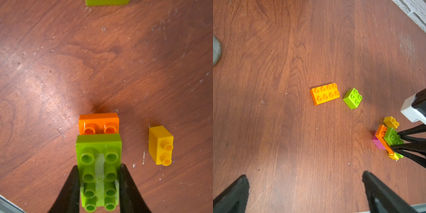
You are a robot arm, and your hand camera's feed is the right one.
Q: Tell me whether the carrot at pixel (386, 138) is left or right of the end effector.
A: Right for the carrot at pixel (386, 138).
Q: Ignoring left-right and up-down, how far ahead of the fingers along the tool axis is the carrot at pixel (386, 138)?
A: 16 cm forward.
